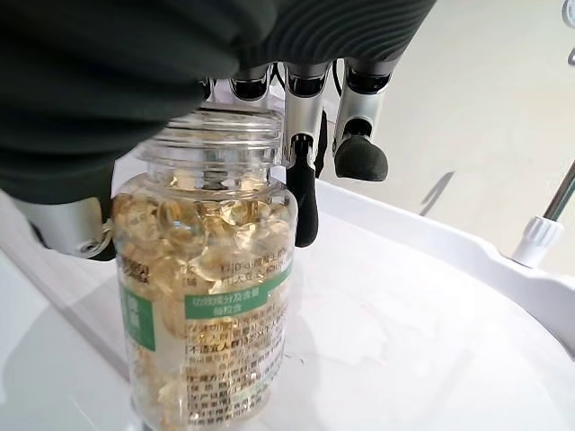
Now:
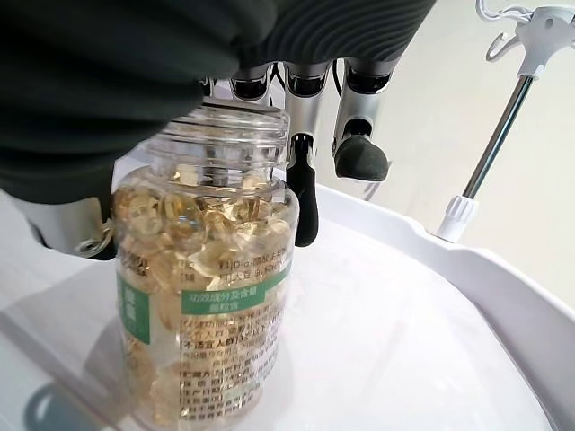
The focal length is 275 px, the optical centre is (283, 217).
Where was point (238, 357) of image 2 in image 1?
moved
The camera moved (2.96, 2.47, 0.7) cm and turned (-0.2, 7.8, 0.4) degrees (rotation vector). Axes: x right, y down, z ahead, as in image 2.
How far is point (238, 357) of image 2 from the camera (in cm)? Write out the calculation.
Match in image 1: it moved, so can't triangulate
Depth ≈ 8.8 cm
